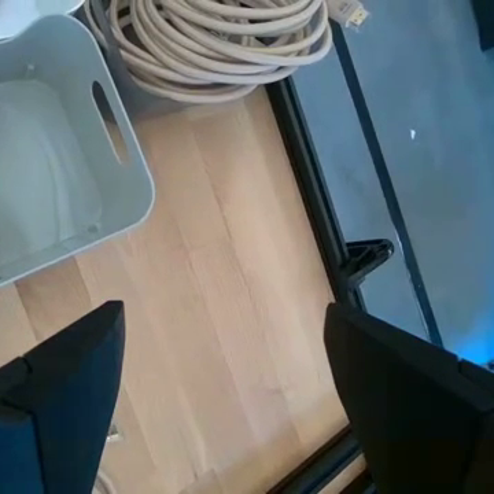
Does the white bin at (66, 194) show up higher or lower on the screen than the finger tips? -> higher
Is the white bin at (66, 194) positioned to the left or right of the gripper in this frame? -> left
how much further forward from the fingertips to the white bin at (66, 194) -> 9.4 inches
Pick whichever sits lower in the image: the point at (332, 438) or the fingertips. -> the point at (332, 438)
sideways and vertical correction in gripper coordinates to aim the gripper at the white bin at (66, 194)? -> left by 4.0 inches, down by 1.1 inches
